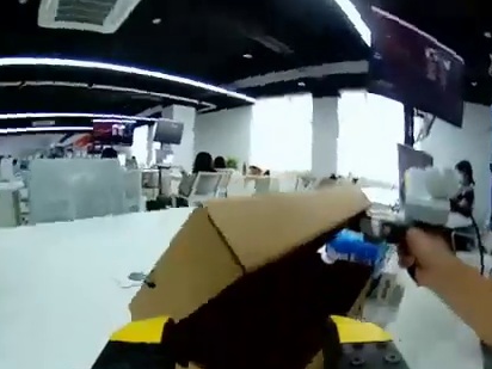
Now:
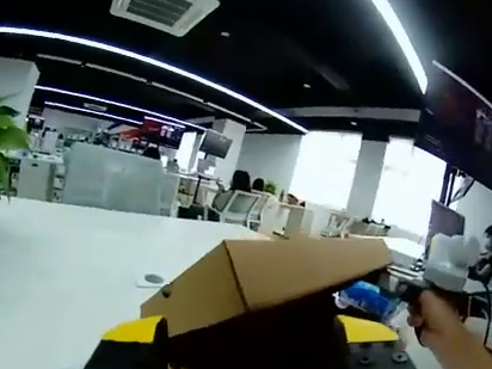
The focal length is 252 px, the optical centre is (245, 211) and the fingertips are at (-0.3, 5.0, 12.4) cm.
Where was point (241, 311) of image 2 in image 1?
[242, 274]
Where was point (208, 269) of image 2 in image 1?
[190, 238]
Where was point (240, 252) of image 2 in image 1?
[222, 214]
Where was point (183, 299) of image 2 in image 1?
[171, 278]
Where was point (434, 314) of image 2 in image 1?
[423, 251]
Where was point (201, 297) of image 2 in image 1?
[191, 273]
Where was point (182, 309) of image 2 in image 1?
[173, 293]
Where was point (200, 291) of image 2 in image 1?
[188, 265]
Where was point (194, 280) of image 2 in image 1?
[178, 254]
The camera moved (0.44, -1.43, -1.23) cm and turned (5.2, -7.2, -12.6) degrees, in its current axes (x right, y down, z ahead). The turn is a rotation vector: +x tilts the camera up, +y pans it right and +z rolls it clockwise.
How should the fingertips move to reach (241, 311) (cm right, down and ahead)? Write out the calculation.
Same point in image 1: (242, 274)
Lens distortion: too large to triangulate
Depth ≈ 11.3 cm
Right of the camera ≈ -0.2 cm
Down from the camera ≈ 4.8 cm
From the fingertips = (right, down, depth) − fingertips = (-0.2, 4.8, 11.3) − (-0.3, 5.0, 12.4) = (0.1, -0.2, -1.1) cm
Between the fingers? yes
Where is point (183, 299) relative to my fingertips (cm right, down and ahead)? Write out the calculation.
Same point in image 1: (171, 278)
Lens distortion: too large to triangulate
Depth ≈ 14.8 cm
Right of the camera ≈ -3.9 cm
Down from the camera ≈ 5.5 cm
From the fingertips = (right, down, depth) − fingertips = (-3.9, 5.5, 14.8) − (-0.3, 5.0, 12.4) = (-3.6, 0.5, 2.4) cm
Between the fingers? no
